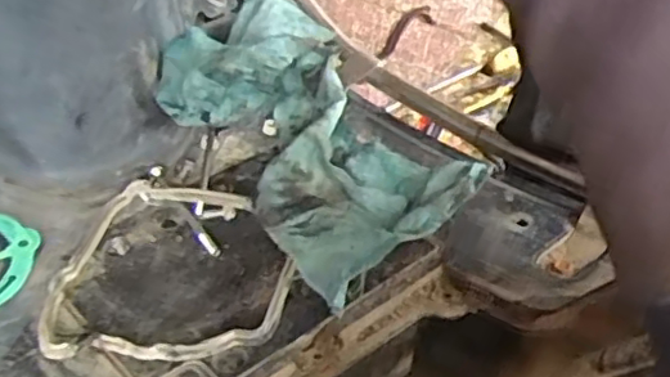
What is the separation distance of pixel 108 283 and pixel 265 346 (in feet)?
0.392

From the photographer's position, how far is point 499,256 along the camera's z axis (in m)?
0.460

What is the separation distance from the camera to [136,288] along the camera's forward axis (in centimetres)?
46.5

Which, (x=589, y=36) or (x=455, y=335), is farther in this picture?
(x=455, y=335)

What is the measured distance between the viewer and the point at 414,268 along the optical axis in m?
0.456

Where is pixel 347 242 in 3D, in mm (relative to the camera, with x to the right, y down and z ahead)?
(8, 33, 452)

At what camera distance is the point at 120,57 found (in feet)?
1.759

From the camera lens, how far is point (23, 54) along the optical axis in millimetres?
493

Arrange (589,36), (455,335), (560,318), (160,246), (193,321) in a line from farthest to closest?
(455,335) > (160,246) > (193,321) > (560,318) > (589,36)

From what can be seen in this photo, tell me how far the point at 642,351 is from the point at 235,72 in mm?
338

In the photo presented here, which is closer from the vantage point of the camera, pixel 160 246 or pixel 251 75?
pixel 160 246

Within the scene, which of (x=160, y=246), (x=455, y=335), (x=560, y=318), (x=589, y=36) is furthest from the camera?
(x=455, y=335)

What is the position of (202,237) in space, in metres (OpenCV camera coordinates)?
(-0.084, 0.032, 0.491)

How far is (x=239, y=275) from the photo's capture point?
46.6 cm

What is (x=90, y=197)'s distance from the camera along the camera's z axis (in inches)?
20.92

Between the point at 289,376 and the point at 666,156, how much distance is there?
10.25 inches

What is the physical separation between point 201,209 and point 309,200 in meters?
0.080

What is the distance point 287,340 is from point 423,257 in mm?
101

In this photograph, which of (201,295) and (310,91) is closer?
(201,295)

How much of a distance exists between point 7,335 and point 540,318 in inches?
11.85

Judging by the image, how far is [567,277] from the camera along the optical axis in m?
0.435

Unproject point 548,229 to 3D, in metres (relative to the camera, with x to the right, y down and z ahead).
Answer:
(0.133, 0.026, 0.468)

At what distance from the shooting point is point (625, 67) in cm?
19.9
